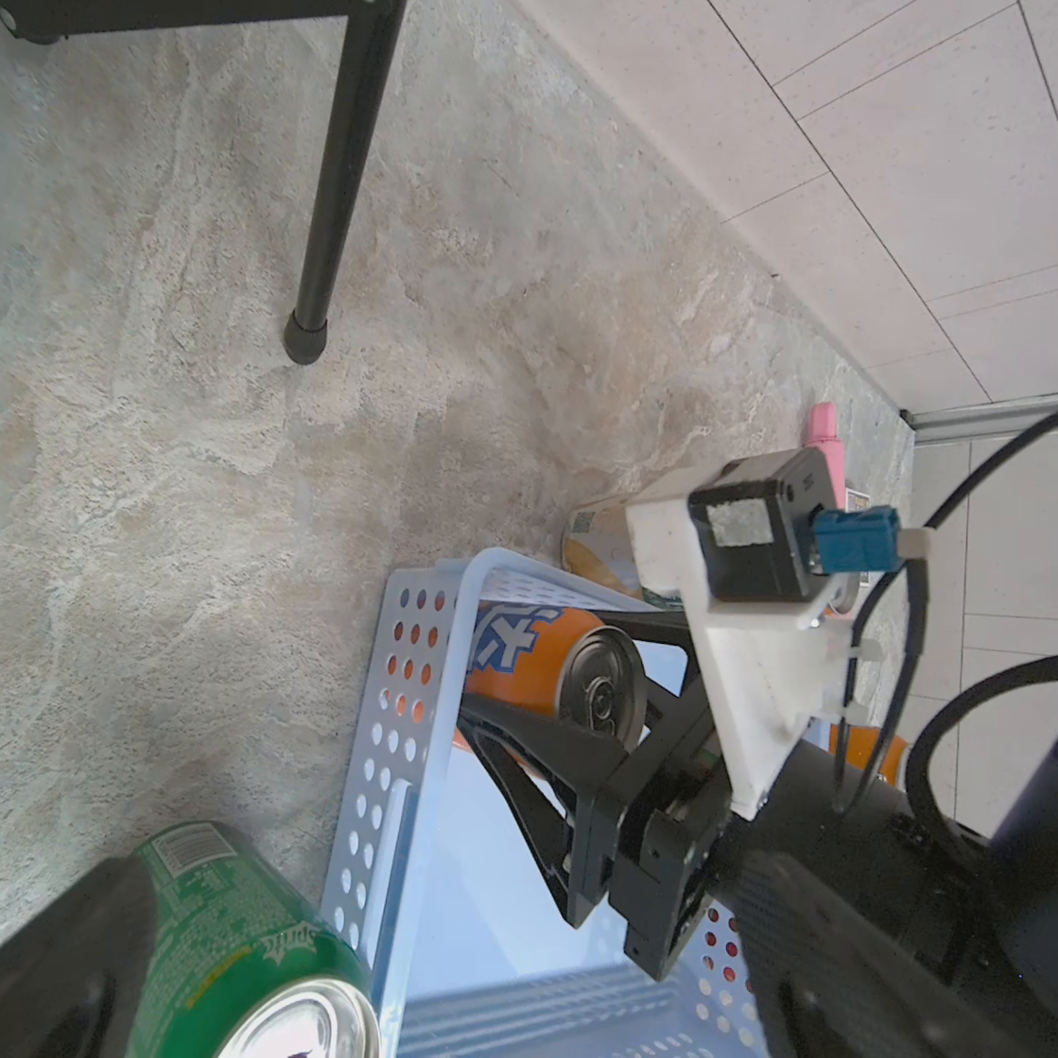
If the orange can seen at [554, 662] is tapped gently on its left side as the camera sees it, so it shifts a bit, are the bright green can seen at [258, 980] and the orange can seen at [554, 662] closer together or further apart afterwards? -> Further apart
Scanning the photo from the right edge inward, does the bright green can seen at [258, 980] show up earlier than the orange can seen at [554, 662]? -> No
